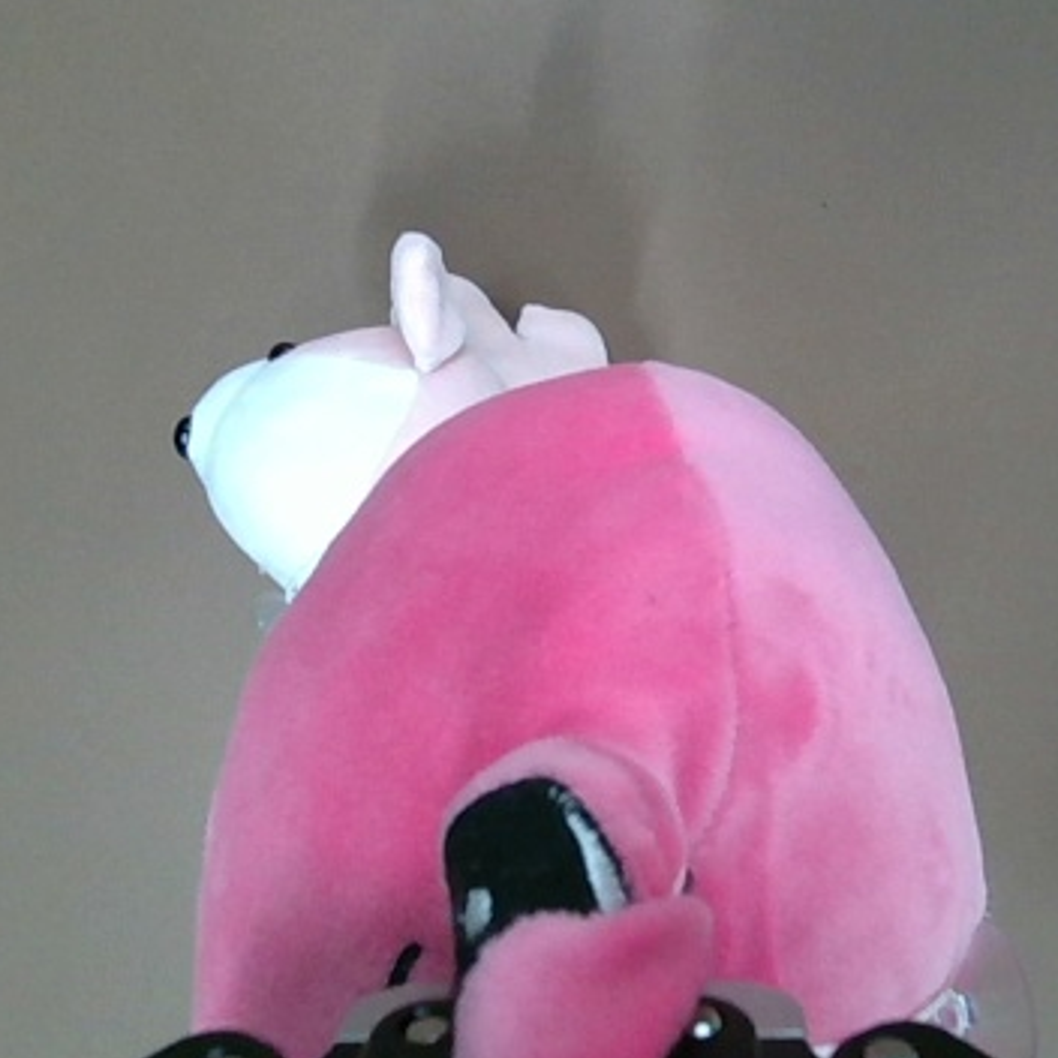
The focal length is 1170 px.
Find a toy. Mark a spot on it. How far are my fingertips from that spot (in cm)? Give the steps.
Where the fingertips would meet: at (589, 929), depth ≈ 16.4 cm
Toy: at (593, 740), depth ≈ 16.3 cm
Ahead = object depth - fingertip depth = 16.3 - 16.4 = -0.1 cm
Right of the fingertips ≈ 0.1 cm
Down from the fingertips ≈ -2.7 cm
Total distance = √(ahead² + right² + down²) = √((-0.1)² + 0.1² + (-2.7)²) = 2.7 cm
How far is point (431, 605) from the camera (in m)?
0.191
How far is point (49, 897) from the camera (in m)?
0.621
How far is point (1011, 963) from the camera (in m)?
0.630
